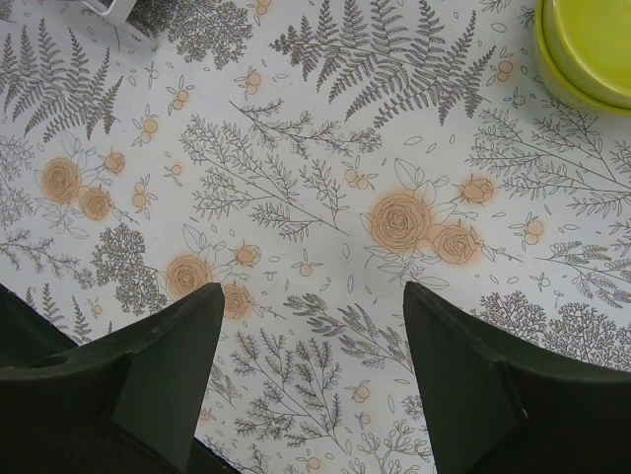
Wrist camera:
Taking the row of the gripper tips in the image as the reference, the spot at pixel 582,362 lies below it.
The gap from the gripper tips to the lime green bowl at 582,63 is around 170 millimeters.
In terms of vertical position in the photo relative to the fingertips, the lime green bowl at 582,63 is further up.
